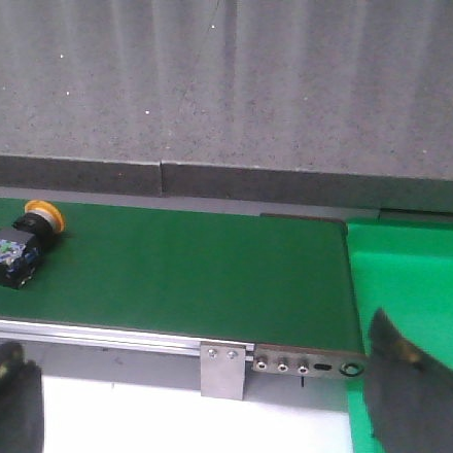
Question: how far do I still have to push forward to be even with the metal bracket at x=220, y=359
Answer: ~0.221 m.

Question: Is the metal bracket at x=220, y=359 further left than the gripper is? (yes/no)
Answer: No.

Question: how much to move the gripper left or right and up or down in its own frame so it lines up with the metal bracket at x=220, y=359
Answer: Right: 0.019 m, then down: 0.147 m.

